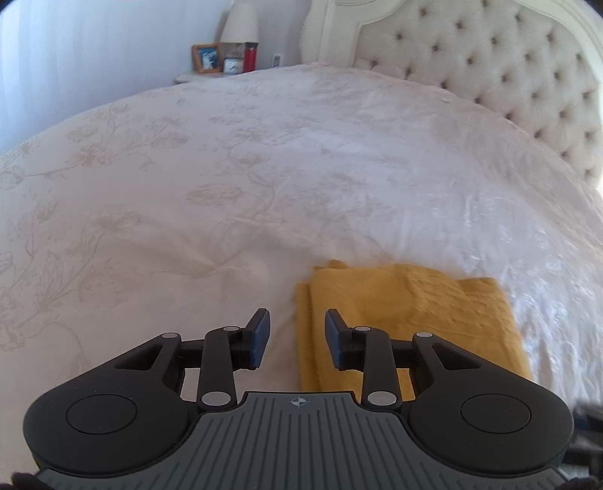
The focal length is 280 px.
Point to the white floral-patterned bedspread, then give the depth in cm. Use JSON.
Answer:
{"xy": [226, 170], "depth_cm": 32.1}

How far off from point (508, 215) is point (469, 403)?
49.2 centimetres

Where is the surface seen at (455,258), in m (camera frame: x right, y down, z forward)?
(0.177, 0.005, 0.280)

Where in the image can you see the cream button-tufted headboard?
(509, 75)

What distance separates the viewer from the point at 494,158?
0.605 m

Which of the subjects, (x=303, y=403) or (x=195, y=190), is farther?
(x=195, y=190)

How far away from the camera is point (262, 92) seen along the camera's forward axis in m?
0.591

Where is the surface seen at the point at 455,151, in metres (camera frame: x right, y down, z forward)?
(0.391, -0.252, 0.583)

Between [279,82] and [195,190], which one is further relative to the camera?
[279,82]

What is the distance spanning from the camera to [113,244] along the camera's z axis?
21.2 centimetres

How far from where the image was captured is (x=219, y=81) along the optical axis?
575 millimetres

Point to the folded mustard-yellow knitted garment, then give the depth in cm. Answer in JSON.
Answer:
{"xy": [407, 317], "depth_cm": 18.7}

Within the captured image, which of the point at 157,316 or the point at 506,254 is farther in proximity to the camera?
the point at 506,254

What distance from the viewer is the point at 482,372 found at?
63 mm

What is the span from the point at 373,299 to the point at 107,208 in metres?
0.269

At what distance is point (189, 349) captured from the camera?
0.091m

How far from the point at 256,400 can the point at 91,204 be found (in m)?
0.294

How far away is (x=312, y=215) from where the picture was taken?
28.0cm

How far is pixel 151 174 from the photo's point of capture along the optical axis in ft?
0.962

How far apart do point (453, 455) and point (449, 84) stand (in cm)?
121.8
